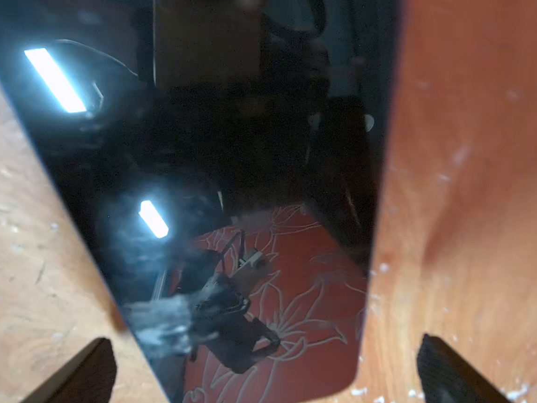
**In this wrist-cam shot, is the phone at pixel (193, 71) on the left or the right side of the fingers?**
left

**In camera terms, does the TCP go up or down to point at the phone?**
up

